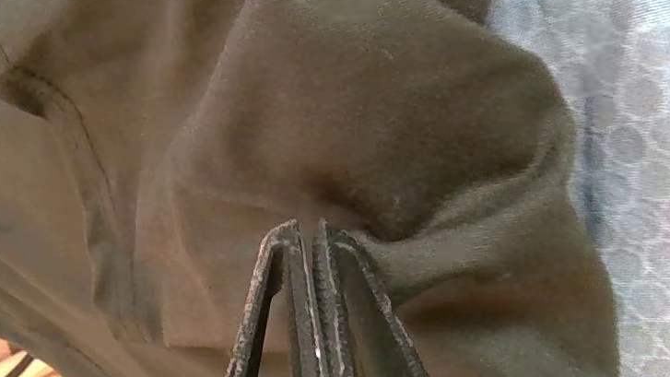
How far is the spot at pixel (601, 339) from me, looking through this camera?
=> Approximately 12.3cm.
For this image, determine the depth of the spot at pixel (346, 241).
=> Approximately 11.8cm.
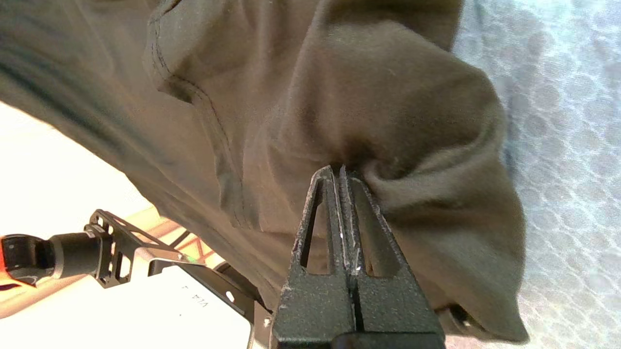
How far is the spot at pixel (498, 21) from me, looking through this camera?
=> Approximately 10.6cm.
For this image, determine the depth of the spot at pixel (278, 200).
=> Approximately 16.2cm.
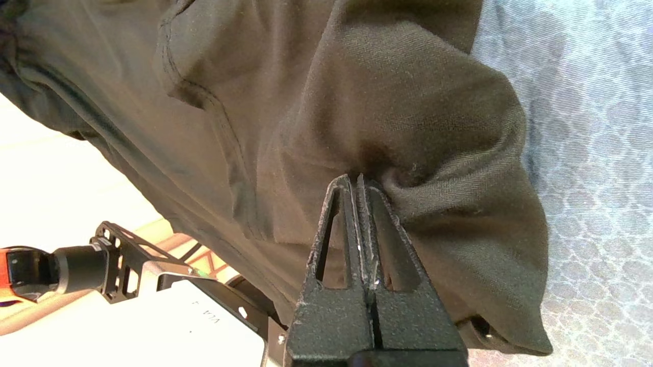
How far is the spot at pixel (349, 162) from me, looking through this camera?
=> Approximately 12.2cm.
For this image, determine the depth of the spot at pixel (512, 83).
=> Approximately 11.6cm.
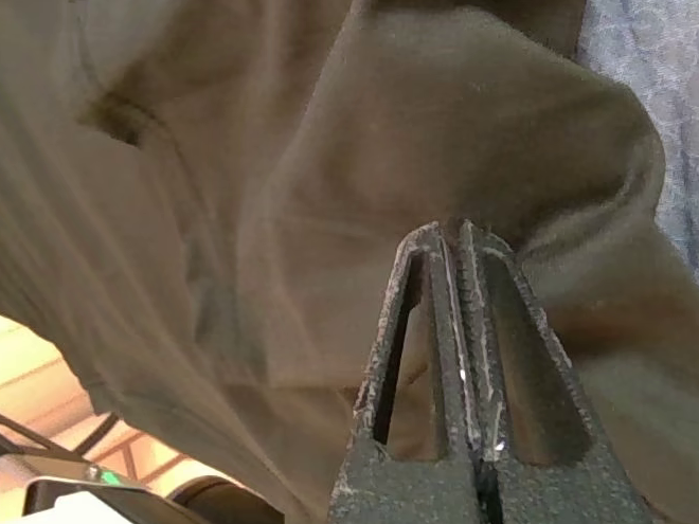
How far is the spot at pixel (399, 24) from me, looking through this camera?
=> Approximately 12.2cm.
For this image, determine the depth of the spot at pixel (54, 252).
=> Approximately 28.6cm.
